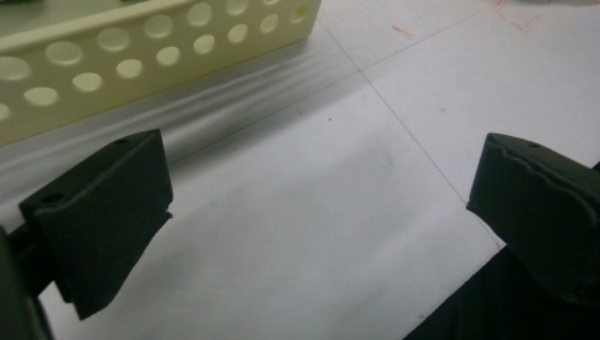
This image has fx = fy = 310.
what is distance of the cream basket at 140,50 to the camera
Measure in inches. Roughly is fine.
4in, roughly.
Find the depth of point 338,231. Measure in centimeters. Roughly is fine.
It's 13cm away.
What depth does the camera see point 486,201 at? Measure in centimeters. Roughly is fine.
Close to 8cm.
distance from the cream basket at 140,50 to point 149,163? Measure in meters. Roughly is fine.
Around 0.06m.
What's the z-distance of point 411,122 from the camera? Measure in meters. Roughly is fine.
0.16m, roughly.
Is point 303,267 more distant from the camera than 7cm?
Yes.
